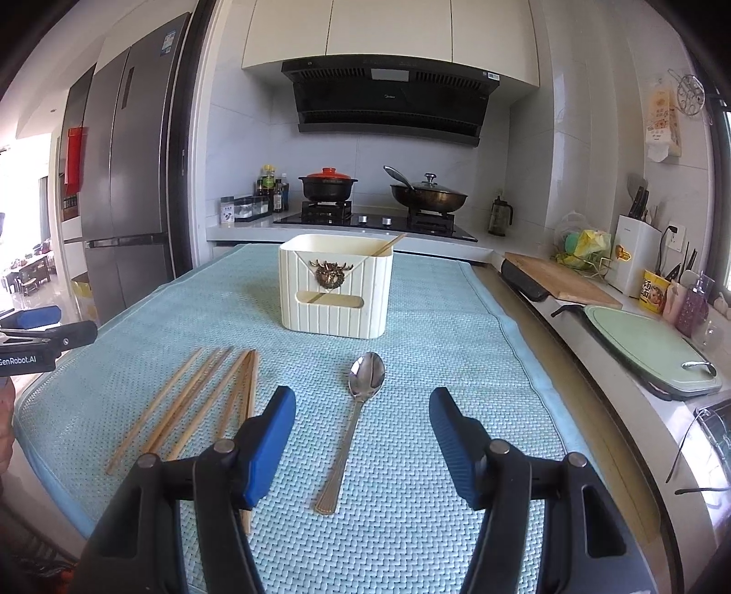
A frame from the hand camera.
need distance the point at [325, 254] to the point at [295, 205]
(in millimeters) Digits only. 1189
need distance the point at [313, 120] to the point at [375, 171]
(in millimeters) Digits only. 408
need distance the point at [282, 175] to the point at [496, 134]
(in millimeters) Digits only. 1129
